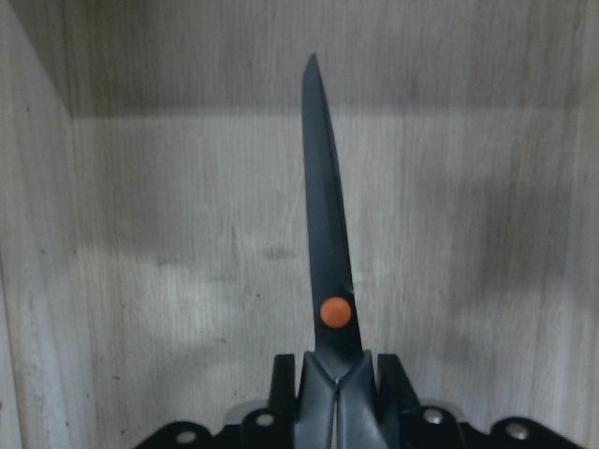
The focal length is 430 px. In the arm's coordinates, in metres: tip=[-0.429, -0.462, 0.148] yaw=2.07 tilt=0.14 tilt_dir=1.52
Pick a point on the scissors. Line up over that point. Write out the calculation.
Scissors: pixel (340, 402)
Going straight down, the gripper lands at: (335, 381)
Error right in the image ≈ -0.003 m
Error up in the image ≈ 0.004 m
Image right, in the arm's axes = (cos(yaw), sin(yaw)) = (cos(2.07), sin(2.07)) = (-0.479, 0.878)
Image up, in the arm's axes = (-sin(yaw), cos(yaw)) = (-0.878, -0.479)
Move = error right × image right + error up × image up = -0.003 × (-0.479, 0.878) + 0.004 × (-0.878, -0.479) = (-0.002, -0.005) m
Target = tip + move = (-0.429, -0.462) + (-0.002, -0.005) = (-0.431, -0.467) m
Length of the move = √((-0.002)² + (-0.005)²) = 0.005 m
Lined up before moving (within 0.02 m)? 0.005 < 0.02, so yes
